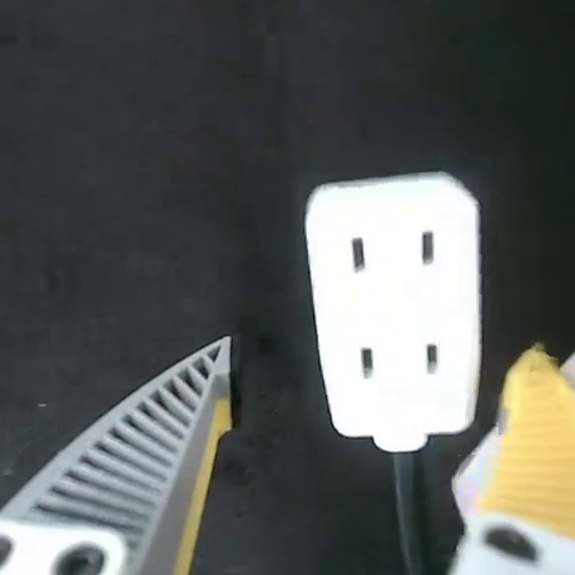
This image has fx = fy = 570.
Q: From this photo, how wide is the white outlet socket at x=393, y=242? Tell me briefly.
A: The width across the white outlet socket at x=393, y=242 works out to 2.9 cm.
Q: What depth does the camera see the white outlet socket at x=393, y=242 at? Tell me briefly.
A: The white outlet socket at x=393, y=242 sits 9.9 cm from the camera.
